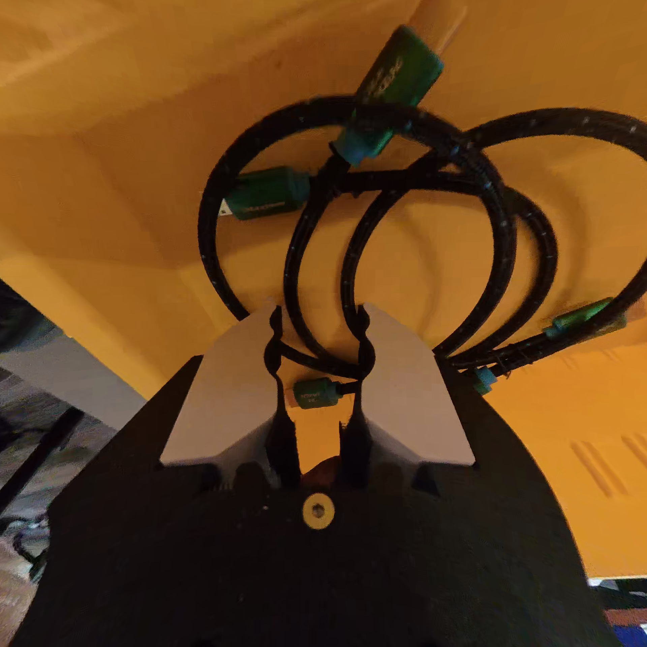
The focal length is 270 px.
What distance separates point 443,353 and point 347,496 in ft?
0.351

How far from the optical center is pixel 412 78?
68 mm

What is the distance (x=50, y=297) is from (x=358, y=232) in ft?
0.366

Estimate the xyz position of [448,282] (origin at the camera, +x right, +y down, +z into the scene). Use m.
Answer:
(0.065, -0.021, 0.141)

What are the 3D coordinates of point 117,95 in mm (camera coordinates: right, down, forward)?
(-62, -69, 82)

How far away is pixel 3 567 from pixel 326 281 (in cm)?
370.6

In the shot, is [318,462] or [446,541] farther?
[318,462]

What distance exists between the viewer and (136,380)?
0.114 metres

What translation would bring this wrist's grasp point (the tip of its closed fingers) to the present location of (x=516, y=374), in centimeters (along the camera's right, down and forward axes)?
(12.8, 4.2, 3.4)

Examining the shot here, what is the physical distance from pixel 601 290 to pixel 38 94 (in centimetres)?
23.4

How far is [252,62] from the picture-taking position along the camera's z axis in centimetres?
8.7

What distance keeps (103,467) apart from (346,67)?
0.132 metres

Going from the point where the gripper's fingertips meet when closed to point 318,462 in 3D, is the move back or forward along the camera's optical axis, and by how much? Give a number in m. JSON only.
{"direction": "forward", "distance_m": 0.026}

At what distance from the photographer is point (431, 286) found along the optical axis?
143 mm

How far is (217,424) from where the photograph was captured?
0.070m

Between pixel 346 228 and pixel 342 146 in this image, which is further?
pixel 346 228

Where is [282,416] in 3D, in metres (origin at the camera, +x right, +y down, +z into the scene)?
(-0.011, 0.025, 0.073)

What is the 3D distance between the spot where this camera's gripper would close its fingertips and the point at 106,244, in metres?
0.093

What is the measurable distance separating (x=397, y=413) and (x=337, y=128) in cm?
9.9

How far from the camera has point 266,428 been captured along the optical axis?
0.228ft

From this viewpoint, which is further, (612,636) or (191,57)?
(191,57)

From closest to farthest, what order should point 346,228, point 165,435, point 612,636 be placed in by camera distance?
point 612,636, point 165,435, point 346,228

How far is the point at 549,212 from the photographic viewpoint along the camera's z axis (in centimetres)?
11.9

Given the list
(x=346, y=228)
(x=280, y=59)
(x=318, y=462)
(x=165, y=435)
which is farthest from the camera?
(x=318, y=462)

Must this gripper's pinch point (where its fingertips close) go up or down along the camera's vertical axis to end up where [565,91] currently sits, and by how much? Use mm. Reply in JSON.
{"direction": "up", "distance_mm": 71}

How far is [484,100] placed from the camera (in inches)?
3.73

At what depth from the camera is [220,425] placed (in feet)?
0.228
